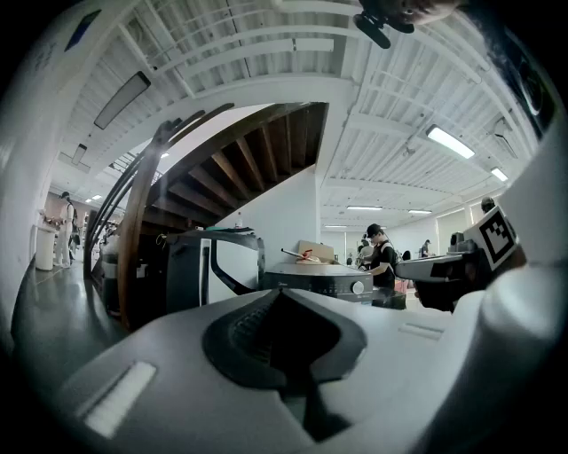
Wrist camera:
Q: When you look at this picture and think about how far things are from the camera, which would you say is nearer, the clutter seen at (306, 254) or the spot at pixel (187, 157)?
A: The spot at pixel (187, 157).
Q: depth of the round knob seen at (359, 287)
I need it in metres. A rough figure will do.
A: 0.6 meters.
Q: More than 2 meters between the camera and the spot at pixel (351, 187)?
A: Yes.
Q: How far away from the viewer does the spot at pixel (269, 141) sit? I need it in metres. A rough figure will do.
A: 1.4 meters.
Q: which is deeper the spot at pixel (239, 245) or the spot at pixel (353, 162)
A: The spot at pixel (353, 162).
